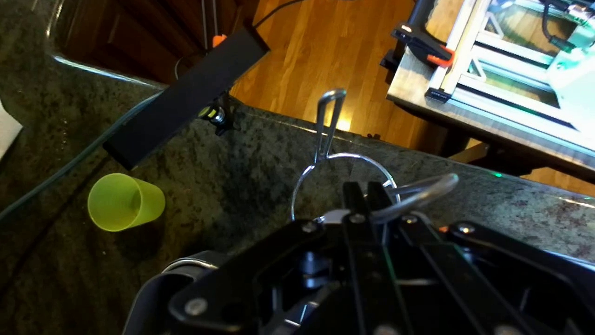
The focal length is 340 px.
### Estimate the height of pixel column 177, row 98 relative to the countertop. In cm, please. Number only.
22.7

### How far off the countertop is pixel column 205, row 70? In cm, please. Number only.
22.7

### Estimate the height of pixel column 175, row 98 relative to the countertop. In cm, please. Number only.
22.8

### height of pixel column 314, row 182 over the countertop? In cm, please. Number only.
0.0

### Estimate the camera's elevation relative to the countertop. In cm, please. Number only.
50.5

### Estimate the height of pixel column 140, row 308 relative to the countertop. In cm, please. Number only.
14.8

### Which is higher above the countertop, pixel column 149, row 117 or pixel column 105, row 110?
pixel column 149, row 117

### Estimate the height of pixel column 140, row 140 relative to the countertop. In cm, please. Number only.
22.6

